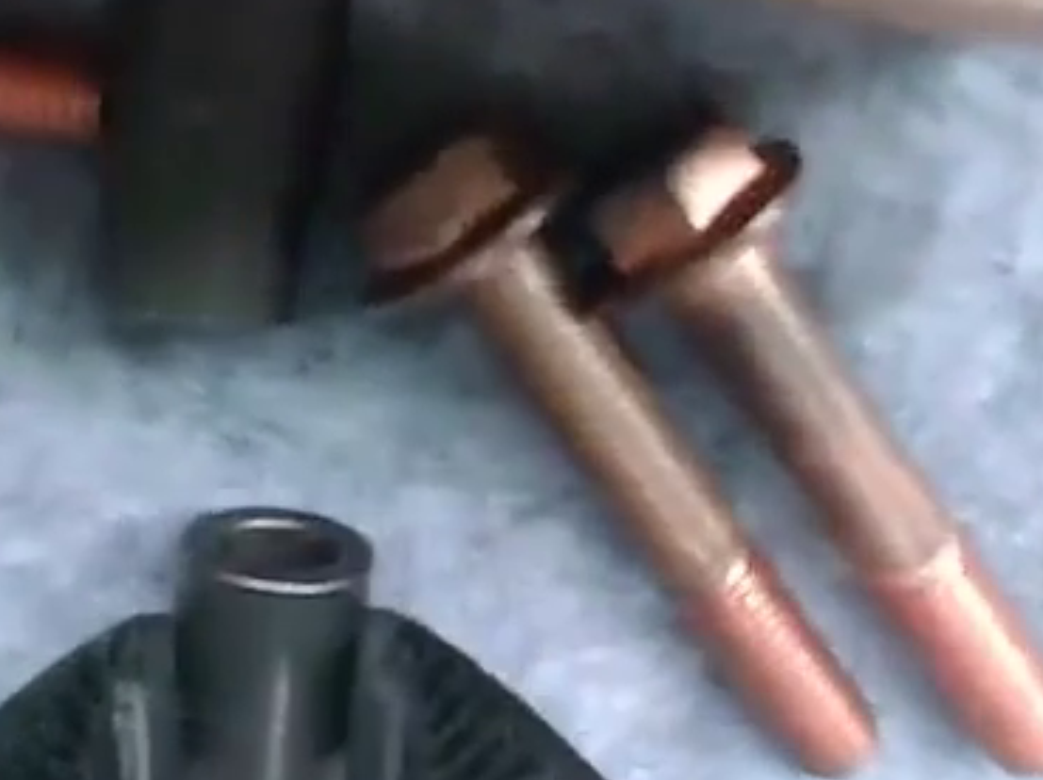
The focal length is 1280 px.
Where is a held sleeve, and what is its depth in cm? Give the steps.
Location: (267, 594)
Edges: (175, 696), (349, 718)
Apparent size = sqrt((349 - 175)^2 + (718 - 696)^2) = 175 px
Actual size: about 1.5 cm
Distance = focal length * actual size / apparent size = 1280 * 1.5 / 175 = 11.0 cm
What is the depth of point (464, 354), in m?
0.120
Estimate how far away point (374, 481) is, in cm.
12.4
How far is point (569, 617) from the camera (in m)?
0.128
